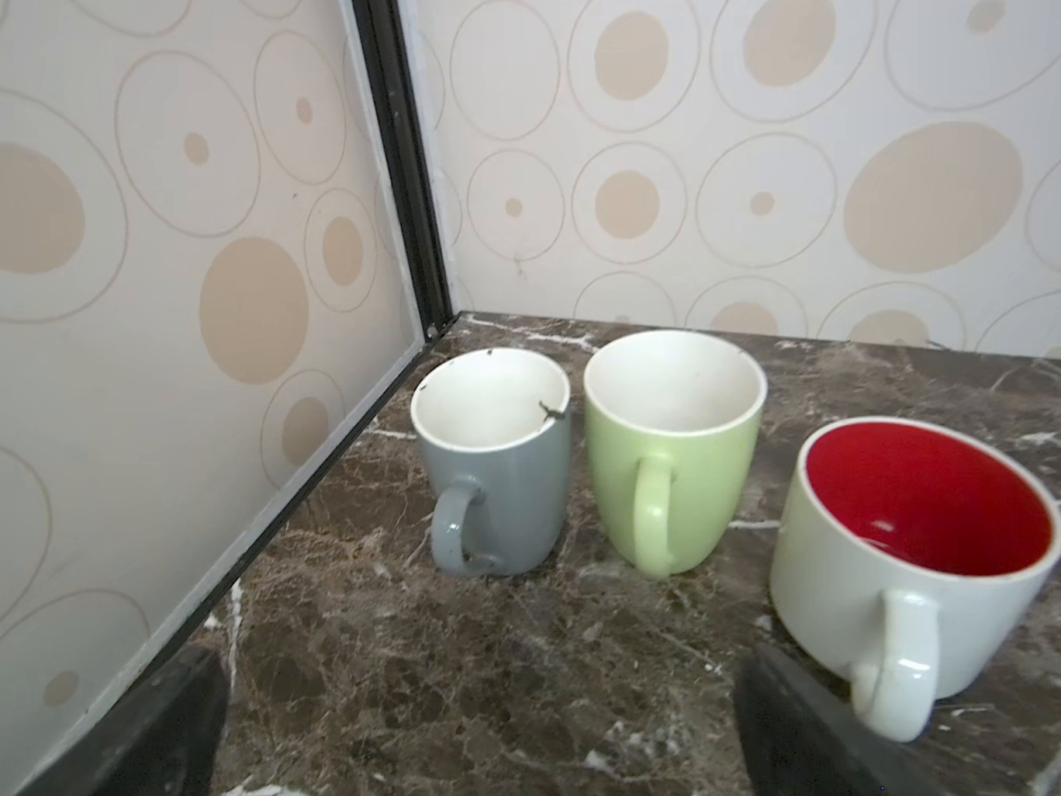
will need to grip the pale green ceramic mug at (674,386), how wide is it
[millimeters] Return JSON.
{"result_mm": 74}
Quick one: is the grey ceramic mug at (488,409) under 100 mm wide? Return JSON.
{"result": true}
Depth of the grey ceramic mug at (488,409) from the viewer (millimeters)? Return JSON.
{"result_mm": 297}
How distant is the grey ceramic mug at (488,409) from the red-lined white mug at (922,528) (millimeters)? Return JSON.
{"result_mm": 217}
